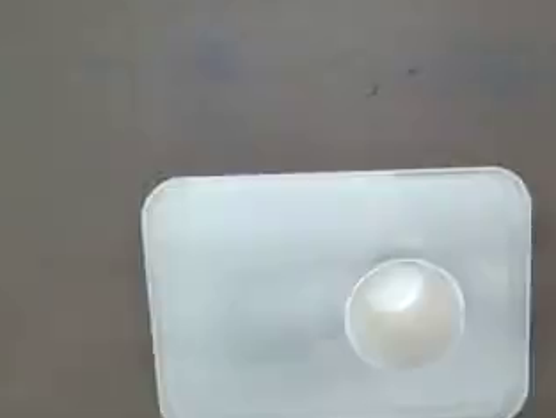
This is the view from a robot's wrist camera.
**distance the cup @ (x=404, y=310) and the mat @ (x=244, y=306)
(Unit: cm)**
approximately 12.9 centimeters

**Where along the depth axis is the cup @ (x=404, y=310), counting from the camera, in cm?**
approximately 56.0 centimeters

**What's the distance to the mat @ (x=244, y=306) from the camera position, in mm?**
approximately 552 millimeters

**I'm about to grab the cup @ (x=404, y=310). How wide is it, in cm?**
approximately 9.6 centimeters

